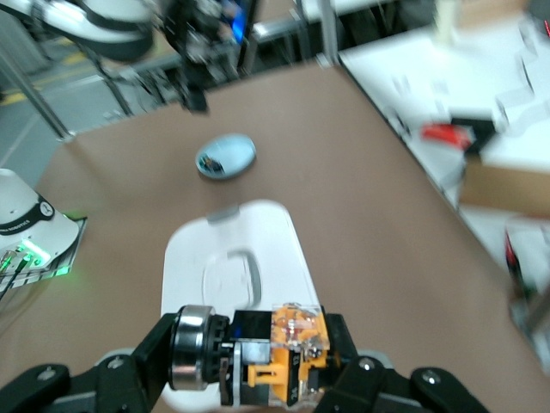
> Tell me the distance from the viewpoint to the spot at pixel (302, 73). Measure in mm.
1340 mm
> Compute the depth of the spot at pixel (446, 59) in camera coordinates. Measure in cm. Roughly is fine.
118 cm
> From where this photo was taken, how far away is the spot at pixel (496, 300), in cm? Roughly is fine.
57 cm
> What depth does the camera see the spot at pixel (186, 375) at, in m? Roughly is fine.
0.12 m
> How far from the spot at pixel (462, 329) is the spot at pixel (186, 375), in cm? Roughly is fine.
57 cm
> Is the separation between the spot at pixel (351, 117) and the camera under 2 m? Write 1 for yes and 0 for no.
1
